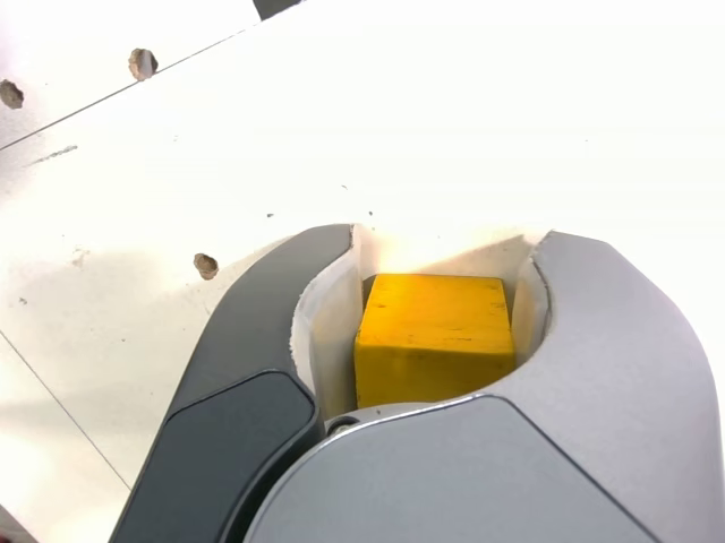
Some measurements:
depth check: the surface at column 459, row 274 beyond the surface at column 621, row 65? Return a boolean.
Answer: True
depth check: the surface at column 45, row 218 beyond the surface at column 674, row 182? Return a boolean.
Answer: True
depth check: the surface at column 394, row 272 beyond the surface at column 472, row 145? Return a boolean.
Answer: True
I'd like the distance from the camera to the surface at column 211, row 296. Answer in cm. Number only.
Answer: 17.0
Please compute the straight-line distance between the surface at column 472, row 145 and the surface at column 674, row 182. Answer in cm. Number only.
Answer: 5.6
